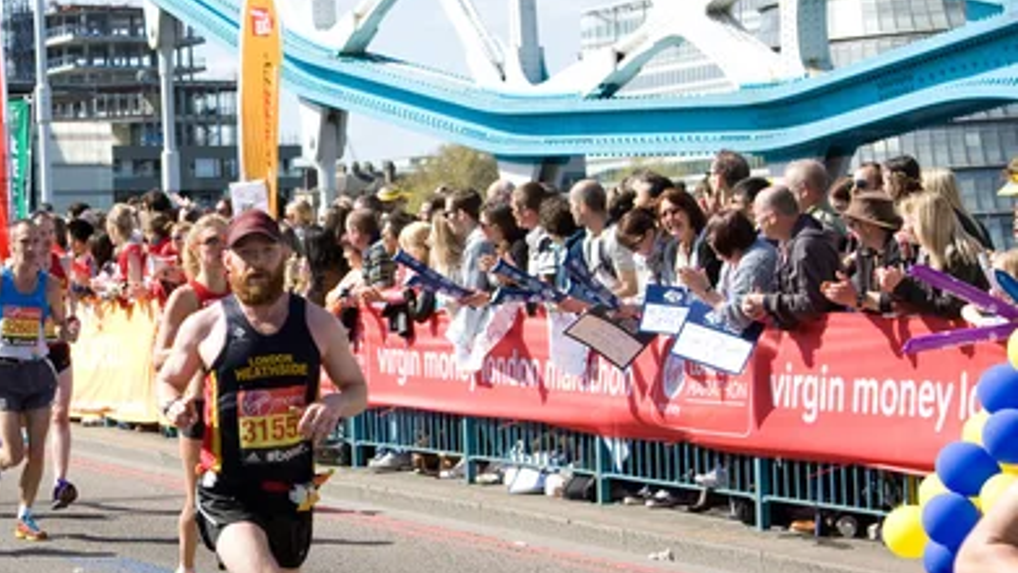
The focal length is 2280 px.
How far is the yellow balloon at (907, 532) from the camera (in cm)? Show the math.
Opposite edges: (904, 504), (904, 558)
Actual span: about 23.7 cm
Span in the image = 558 - 504 = 54 px
Distance = focal length * actual span / span in the image = 2280 * 23.7 / 54 = 1000.7 cm
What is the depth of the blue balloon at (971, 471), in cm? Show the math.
Opposite edges: (943, 447), (983, 485)
Actual span: about 20.7 cm
Span in the image = sqrt((983 - 943)^2 + (485 - 447)^2) = 55 px
Distance = focal length * actual span / span in the image = 2280 * 20.7 / 55 = 858.1 cm
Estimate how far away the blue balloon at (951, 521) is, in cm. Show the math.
Opposite edges: (962, 495), (931, 540)
Actual span: about 21.4 cm
Span in the image = sqrt((962 - 931)^2 + (540 - 495)^2) = 55 px
Distance = focal length * actual span / span in the image = 2280 * 21.4 / 55 = 887.1 cm
